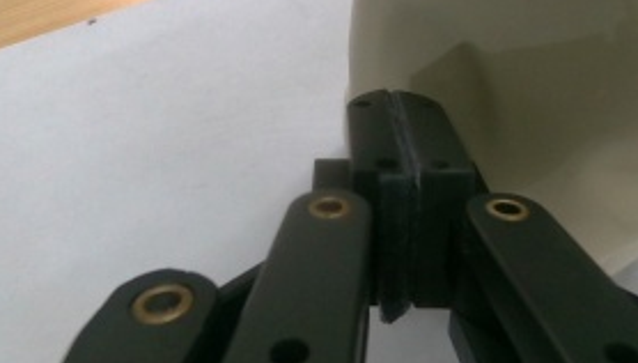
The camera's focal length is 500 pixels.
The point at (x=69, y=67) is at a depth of 0.187 metres.
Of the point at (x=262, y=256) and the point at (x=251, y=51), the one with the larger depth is the point at (x=251, y=51).
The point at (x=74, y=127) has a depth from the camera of 0.173 metres.
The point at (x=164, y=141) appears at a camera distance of 0.168 metres.
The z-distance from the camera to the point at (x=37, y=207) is 0.156 metres.
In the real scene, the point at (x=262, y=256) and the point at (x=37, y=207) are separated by 0.071 metres, point to point.
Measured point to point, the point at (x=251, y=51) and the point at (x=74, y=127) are 0.066 metres apart.
